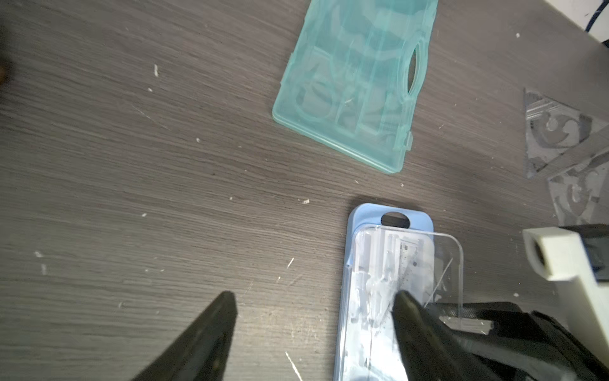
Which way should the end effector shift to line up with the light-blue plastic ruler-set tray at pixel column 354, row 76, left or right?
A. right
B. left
A.
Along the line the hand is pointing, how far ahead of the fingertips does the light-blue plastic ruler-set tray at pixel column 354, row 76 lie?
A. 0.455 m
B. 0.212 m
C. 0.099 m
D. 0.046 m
B.
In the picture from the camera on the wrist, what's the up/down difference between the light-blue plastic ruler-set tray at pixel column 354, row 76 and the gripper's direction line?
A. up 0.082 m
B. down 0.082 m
A.
